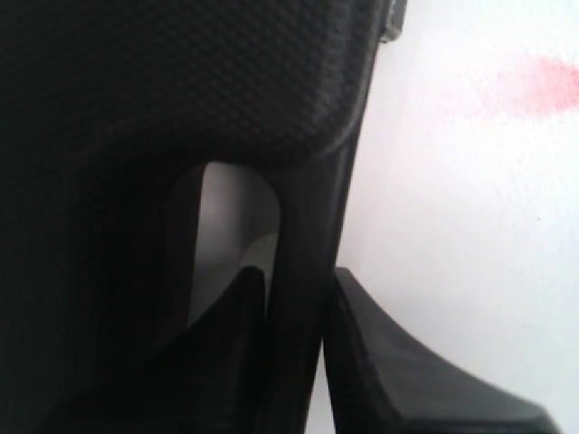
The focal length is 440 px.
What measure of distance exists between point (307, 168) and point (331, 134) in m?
0.010

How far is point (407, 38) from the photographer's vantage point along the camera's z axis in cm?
12.2

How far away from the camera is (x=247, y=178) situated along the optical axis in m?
0.135

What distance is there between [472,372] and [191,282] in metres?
0.095

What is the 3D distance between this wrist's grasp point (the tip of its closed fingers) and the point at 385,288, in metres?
0.036

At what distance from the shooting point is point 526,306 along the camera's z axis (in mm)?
138

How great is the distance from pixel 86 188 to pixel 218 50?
0.114 ft

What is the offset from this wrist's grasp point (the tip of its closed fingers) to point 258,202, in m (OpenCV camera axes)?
(-0.011, -0.032, 0.016)

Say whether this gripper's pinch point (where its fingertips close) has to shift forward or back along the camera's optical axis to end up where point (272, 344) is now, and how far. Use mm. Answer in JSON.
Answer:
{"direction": "back", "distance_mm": 42}

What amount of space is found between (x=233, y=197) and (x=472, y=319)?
0.084 metres

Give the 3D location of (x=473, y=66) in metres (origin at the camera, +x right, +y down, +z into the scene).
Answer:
(0.050, -0.036, 0.122)

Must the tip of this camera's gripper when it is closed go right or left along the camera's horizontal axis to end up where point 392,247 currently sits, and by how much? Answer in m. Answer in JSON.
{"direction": "right", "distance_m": 0.030}

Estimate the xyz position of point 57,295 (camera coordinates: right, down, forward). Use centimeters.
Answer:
(-4.5, 1.9, 8.7)

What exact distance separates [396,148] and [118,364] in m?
0.091

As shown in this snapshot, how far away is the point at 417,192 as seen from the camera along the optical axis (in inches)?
5.22

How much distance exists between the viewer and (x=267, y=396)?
5.9cm

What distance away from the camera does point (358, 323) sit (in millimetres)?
84

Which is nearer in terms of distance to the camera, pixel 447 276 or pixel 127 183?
pixel 127 183

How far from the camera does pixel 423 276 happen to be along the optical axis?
139 mm

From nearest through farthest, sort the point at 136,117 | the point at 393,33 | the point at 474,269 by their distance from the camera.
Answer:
1. the point at 136,117
2. the point at 393,33
3. the point at 474,269

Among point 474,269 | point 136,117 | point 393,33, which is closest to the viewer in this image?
point 136,117

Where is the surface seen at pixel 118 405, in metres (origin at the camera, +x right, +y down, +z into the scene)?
(-0.022, 0.026, 0.057)

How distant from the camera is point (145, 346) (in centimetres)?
10.2

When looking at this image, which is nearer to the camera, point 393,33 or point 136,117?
point 136,117

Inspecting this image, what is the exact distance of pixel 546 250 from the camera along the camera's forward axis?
133 millimetres

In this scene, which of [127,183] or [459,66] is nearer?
[127,183]
